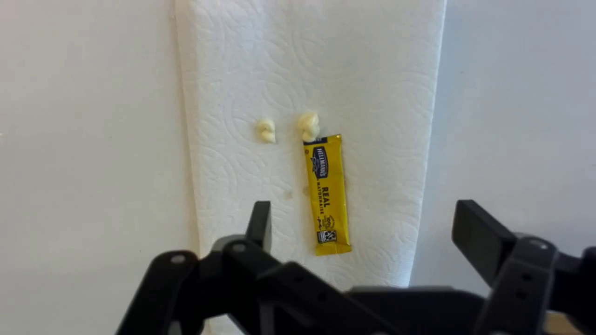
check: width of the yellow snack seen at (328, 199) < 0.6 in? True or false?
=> false
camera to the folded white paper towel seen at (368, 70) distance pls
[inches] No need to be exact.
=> approx. 9 in
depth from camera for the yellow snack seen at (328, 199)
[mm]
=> approx. 271 mm
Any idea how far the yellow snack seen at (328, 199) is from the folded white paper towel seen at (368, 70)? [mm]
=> approx. 102 mm
